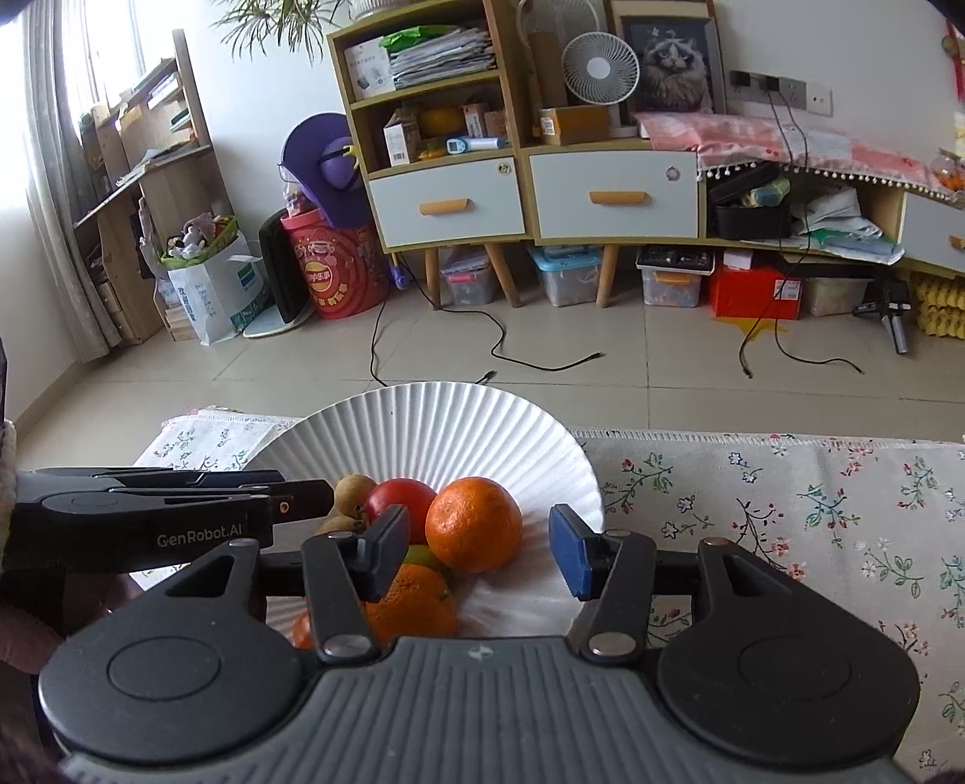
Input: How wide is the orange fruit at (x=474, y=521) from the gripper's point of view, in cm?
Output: I'd put it at 4.0 cm.
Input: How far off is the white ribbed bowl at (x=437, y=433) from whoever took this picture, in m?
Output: The camera is 0.256 m from the white ribbed bowl at (x=437, y=433).
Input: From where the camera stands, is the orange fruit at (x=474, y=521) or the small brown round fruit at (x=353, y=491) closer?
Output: Pretty sure it's the orange fruit.
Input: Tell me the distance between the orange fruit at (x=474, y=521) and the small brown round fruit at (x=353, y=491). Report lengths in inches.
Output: About 3.2 in apart.
